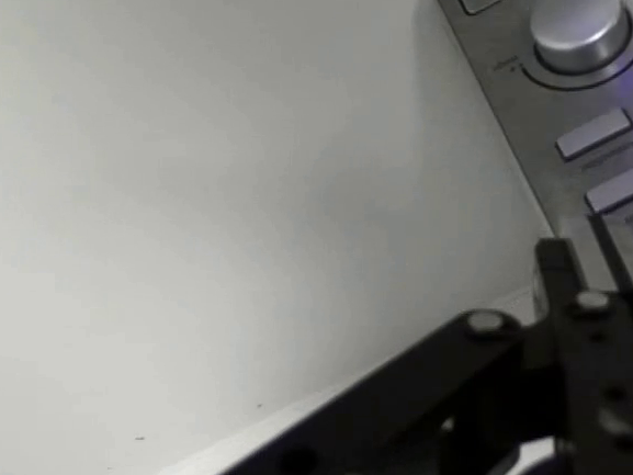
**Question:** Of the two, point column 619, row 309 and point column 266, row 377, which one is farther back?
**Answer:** point column 266, row 377

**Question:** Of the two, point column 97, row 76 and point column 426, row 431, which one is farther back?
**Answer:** point column 97, row 76

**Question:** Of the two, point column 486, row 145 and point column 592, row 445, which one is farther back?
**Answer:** point column 486, row 145

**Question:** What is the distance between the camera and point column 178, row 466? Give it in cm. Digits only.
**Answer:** 64.4

